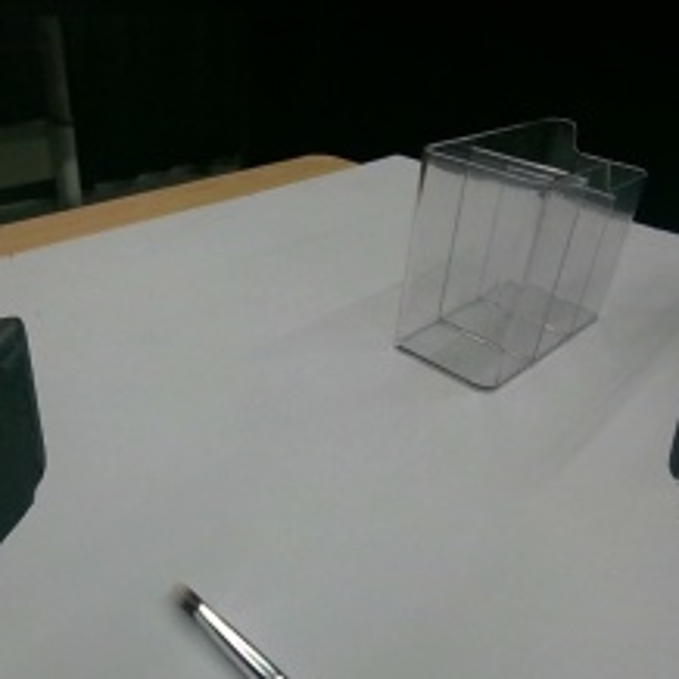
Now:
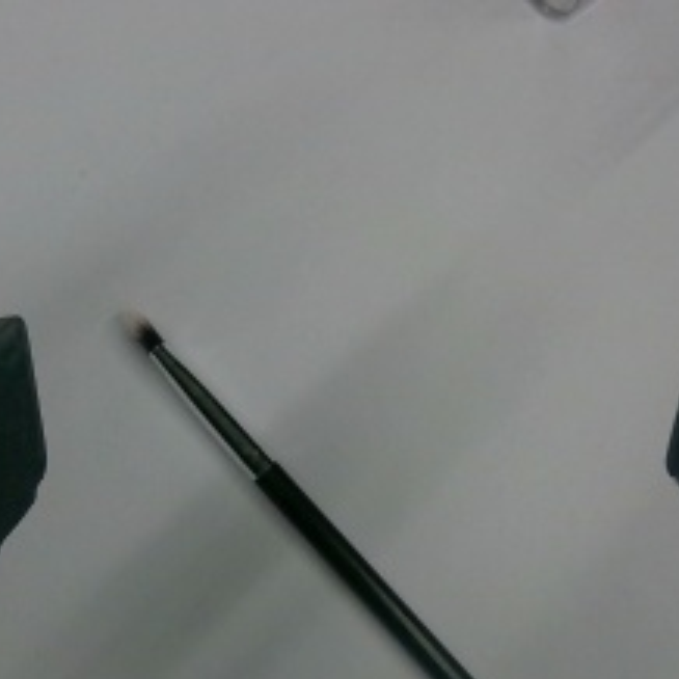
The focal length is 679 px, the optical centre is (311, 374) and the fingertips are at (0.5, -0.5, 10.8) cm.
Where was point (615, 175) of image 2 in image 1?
[561, 477]
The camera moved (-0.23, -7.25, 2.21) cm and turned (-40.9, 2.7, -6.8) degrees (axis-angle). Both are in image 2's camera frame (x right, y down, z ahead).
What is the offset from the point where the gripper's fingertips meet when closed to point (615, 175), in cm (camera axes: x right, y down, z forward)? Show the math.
Match in image 1: (561, 477)
Lens distortion: small
With the camera's turn undone = (561, 477) rotated by (40.9, -2.7, 6.8) degrees = (575, -16)
Disparity in y = -16 - 175 = -191 px
Pixels from centre = -16 - 374 = -390 px
Depth = (focal length × move down - pixels from centre × move ahead) / disparity = (679 × (-7.25) - (-390) × 2.21) / (-191) = (-4922.75 - (-861.9)) / (-191) = -4060.85 / (-191) = 21.3 cm
Right of the camera = (x - centre x) × depth / focal length = (615 - 311) × 21.3 / 679 = 9.5 cm
Down from the camera = (y - centre y) × depth / focal length = (175 - 374) × 21.3 / 679 = -6.2 cm
Offset = (right, down, depth) - fingertips = (9.5, -6.2, 21.3) - (0.5, -0.5, 10.8) = (9.0, -5.7, 10.5) cm
Would closing now pinch that exact spot? no
